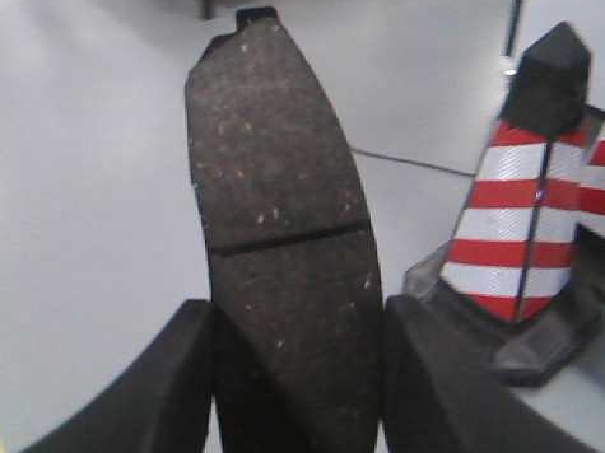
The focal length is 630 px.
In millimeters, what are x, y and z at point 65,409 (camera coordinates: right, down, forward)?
(-465, 357, 1264)

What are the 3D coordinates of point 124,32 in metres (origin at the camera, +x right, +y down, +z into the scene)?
(-0.776, -0.846, 2.678)

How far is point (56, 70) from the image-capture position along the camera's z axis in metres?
2.423

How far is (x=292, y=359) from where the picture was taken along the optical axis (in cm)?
12.6

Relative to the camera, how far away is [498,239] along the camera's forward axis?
1219mm

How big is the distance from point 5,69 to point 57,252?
47.12 inches

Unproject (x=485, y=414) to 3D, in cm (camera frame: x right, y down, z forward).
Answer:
(2.5, 2.6, 8.9)

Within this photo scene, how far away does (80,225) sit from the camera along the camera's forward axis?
1.692 metres

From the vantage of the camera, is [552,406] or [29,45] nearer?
[552,406]

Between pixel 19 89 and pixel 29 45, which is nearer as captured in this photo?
pixel 19 89

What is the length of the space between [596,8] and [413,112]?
0.621m

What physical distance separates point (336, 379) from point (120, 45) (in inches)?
106.04

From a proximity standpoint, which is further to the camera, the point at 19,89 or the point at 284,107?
the point at 19,89

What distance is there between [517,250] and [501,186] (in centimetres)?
12.7

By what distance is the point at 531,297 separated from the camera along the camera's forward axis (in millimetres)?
1252

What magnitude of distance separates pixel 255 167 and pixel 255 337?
0.113 feet

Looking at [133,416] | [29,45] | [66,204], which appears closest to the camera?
[133,416]

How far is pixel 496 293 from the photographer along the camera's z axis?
4.178 feet

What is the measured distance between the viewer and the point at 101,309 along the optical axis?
1.463 meters

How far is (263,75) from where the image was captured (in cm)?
13.5

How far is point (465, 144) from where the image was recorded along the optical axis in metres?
1.941

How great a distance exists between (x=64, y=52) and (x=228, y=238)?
2704 millimetres

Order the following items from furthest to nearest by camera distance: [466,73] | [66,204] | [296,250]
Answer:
[466,73], [66,204], [296,250]
